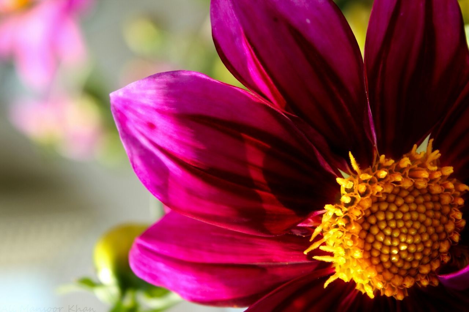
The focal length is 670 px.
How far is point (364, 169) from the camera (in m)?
0.12
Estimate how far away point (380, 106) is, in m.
0.12
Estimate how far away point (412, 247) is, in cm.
11.5
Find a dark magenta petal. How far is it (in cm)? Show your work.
Location: (220, 154)
Endpoints: (111, 96), (323, 206)
Size in pixels = √((323 − 111)² + (206 − 96)²) = 239 px
Physical size ≈ 3.9 cm
Distance from the camera = focal length × physical size / size in pixels = 670 × 3.9 / 239 = 10.9 cm
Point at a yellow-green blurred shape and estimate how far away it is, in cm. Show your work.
Location: (115, 252)
Endpoints: (102, 282), (129, 223)
Size in pixels = √((129 − 102)² + (282 − 223)²) = 65 px
Physical size ≈ 1.3 cm
Distance from the camera = focal length × physical size / size in pixels = 670 × 1.3 / 65 = 13.4 cm
